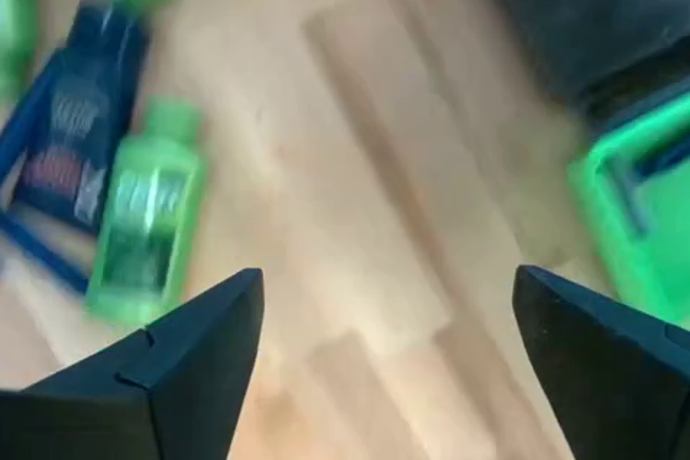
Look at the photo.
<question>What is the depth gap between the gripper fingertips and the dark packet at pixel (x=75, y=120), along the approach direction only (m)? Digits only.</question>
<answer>0.108</answer>
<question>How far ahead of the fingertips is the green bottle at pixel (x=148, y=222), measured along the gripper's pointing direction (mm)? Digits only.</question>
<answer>89</answer>
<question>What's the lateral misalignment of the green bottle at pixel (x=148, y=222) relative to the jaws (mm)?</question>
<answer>left: 98</answer>
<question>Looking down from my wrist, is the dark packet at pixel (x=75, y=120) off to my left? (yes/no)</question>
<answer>Yes.</answer>
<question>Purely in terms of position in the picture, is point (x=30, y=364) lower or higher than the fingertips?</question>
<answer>Lower.</answer>
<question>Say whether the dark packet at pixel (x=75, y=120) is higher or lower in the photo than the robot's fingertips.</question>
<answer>Higher.</answer>
